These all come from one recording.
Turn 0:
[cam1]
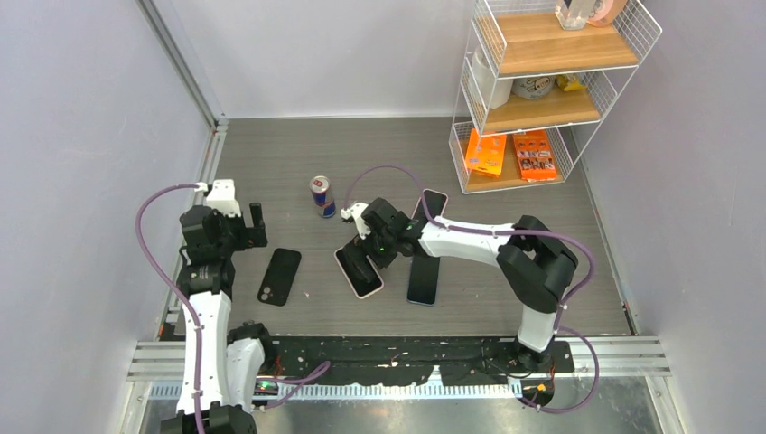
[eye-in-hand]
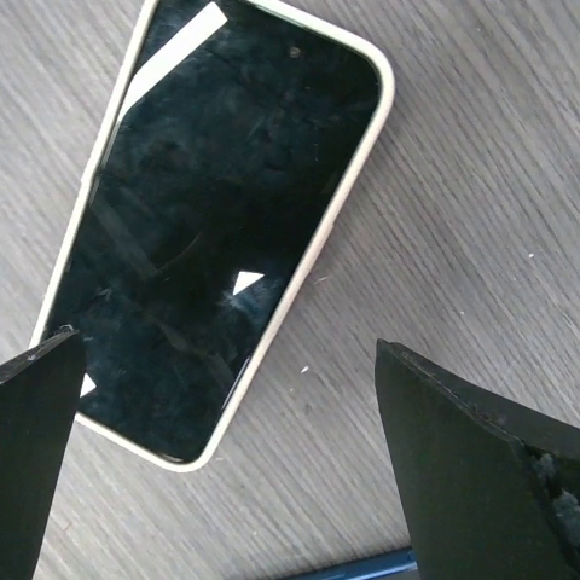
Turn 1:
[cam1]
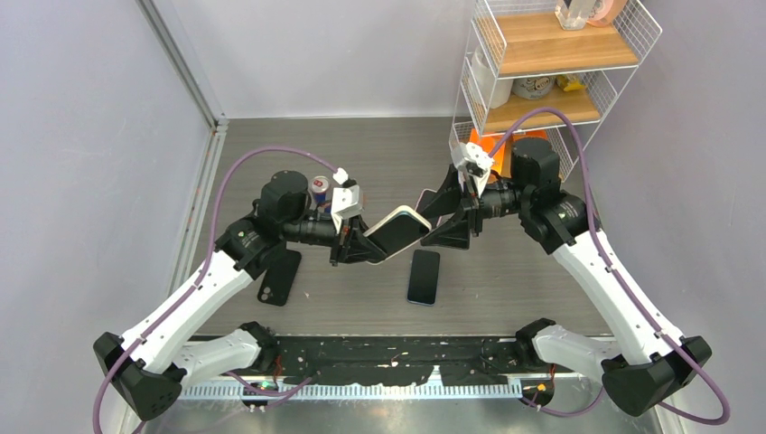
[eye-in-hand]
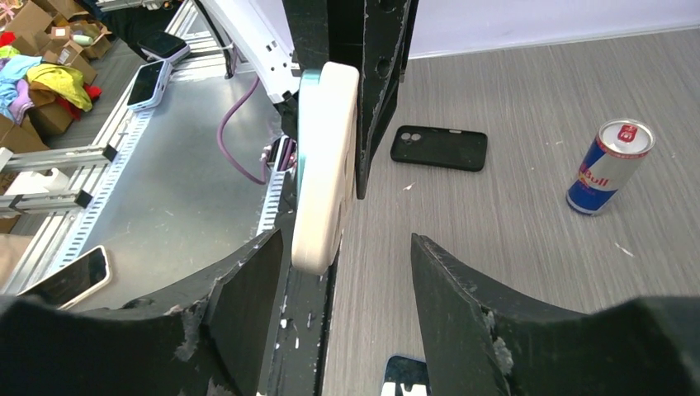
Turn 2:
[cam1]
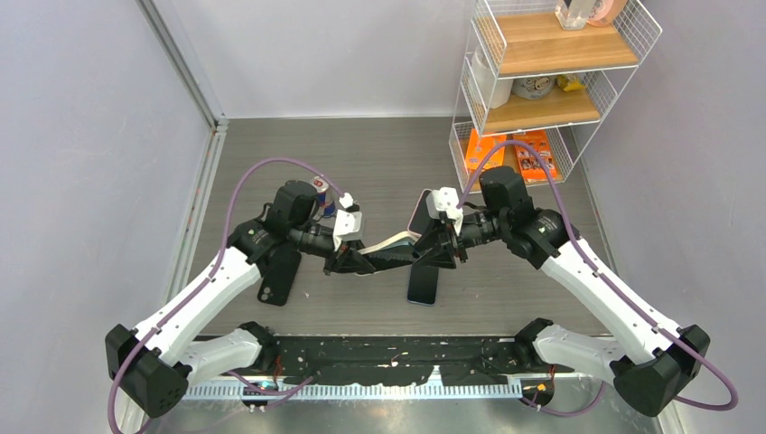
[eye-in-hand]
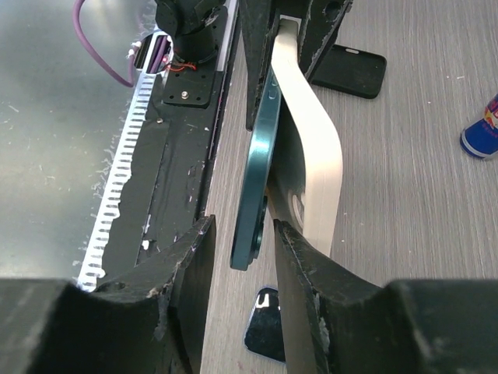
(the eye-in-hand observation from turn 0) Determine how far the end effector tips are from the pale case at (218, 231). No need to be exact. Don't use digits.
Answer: four centimetres
